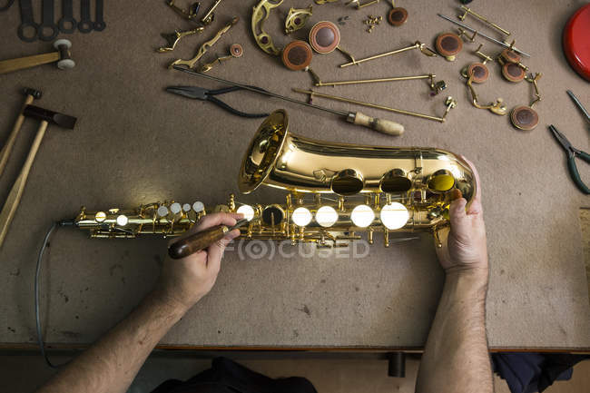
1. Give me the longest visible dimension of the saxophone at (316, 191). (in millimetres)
Approximately 592 mm
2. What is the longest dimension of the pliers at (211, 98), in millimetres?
Approximately 180 mm
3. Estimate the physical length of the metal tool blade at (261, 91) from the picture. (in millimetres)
Approximately 311 mm
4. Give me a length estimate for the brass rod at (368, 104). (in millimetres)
Approximately 265 mm
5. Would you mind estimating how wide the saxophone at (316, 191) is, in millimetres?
Approximately 204 mm
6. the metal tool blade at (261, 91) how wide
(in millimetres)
Approximately 7 mm
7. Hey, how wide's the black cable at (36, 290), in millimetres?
Approximately 6 mm
